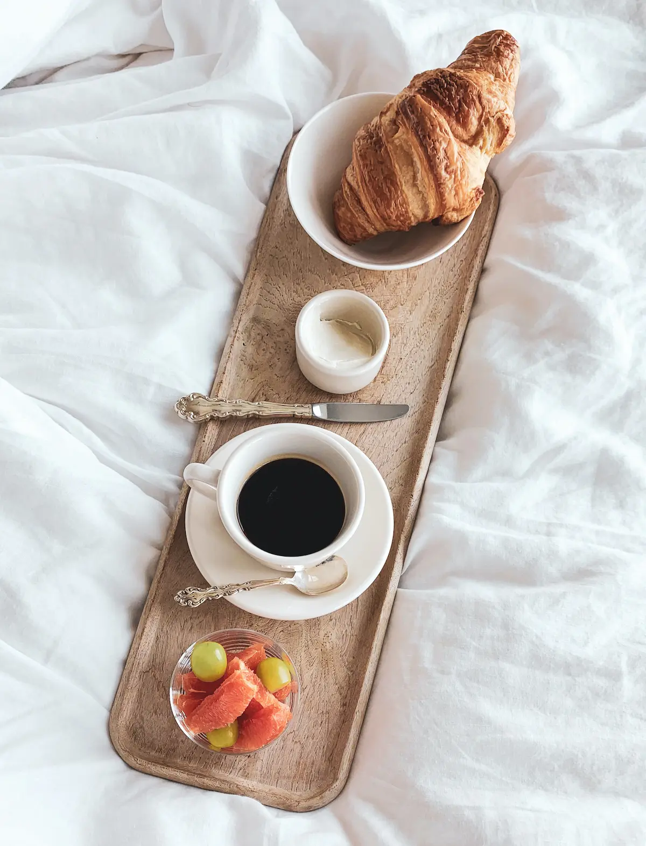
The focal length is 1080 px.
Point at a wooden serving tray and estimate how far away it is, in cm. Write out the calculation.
Position in the image: (390, 446)
Edges: (222, 787), (486, 183)
Size in the image = sqrt((486 - 222)^2 + (787 - 183)^2) = 659 px
Physical size ≈ 48.8 cm
Distance from the camera = focal length * physical size / size in the image = 1080 * 48.8 / 659 = 80.0 cm
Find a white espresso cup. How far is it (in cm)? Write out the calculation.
Position in the image: (270, 452)
Edges: (184, 477), (363, 487)
Size in the image = sqrt((363 - 184)^2 + (487 - 477)^2) = 179 px
Physical size ≈ 12.2 cm
Distance from the camera = focal length * physical size / size in the image = 1080 * 12.2 / 179 = 73.6 cm
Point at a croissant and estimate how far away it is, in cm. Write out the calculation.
Position in the image: (432, 143)
Edges: (345, 241), (518, 47)
Size in the image = sqrt((518 - 345)^2 + (241 - 47)^2) = 260 px
Physical size ≈ 18.5 cm
Distance from the camera = focal length * physical size / size in the image = 1080 * 18.5 / 260 = 76.8 cm
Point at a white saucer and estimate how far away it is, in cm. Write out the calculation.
Position in the image: (245, 568)
Edges: (191, 554), (391, 541)
Size in the image = sqrt((391 - 191)^2 + (554 - 541)^2) = 200 px
Physical size ≈ 14.0 cm
Distance from the camera = focal length * physical size / size in the image = 1080 * 14.0 / 200 = 75.6 cm
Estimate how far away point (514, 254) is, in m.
0.852
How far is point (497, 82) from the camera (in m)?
0.775
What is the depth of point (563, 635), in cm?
76.2
